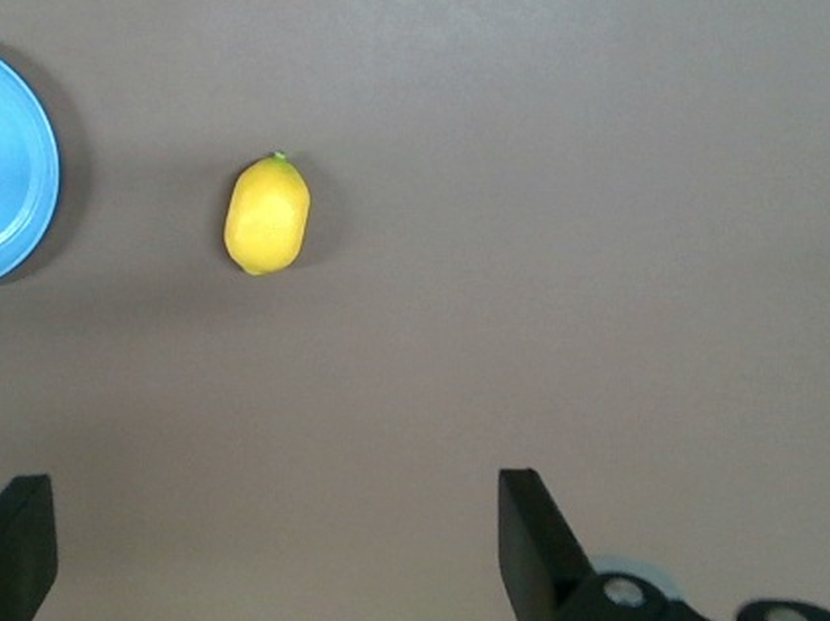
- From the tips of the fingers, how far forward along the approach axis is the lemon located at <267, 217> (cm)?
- 35.9 centimeters
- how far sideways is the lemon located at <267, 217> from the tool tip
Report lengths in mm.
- left 27 millimeters
